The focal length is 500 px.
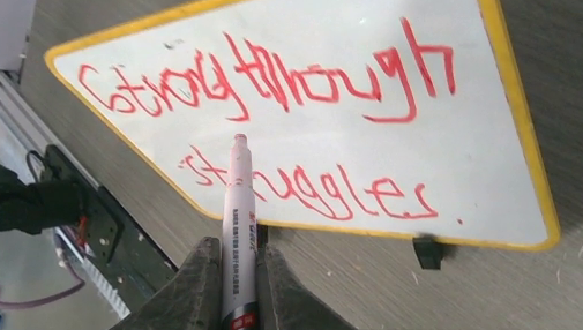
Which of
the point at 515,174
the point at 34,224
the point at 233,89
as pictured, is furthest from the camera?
the point at 34,224

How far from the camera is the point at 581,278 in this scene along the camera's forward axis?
0.316m

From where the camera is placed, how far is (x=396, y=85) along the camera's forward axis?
0.238 metres

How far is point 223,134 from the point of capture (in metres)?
0.335

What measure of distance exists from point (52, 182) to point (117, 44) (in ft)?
1.323

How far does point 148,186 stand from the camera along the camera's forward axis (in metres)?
0.572

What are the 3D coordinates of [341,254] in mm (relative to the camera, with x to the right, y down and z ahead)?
(41, 75, 419)

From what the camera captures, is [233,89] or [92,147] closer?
[233,89]

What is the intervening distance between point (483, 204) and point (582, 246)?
0.079 m

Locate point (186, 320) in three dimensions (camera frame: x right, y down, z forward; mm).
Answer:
(-18, 26, 82)

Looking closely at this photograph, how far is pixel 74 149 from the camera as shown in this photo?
67.2 centimetres

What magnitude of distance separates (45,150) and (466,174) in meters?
0.620

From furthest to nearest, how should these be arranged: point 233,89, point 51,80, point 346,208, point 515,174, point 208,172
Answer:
point 51,80, point 208,172, point 346,208, point 233,89, point 515,174

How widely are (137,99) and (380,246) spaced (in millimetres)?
214

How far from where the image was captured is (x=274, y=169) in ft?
1.142

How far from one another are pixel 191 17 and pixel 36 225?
0.454m

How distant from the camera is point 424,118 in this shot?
24.9cm

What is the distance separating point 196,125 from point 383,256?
0.585 feet

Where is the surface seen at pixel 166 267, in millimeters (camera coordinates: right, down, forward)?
(-144, 118, 561)

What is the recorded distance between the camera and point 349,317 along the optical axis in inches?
16.46

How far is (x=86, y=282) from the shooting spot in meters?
0.673

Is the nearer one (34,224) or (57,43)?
(34,224)

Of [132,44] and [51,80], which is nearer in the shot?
[132,44]
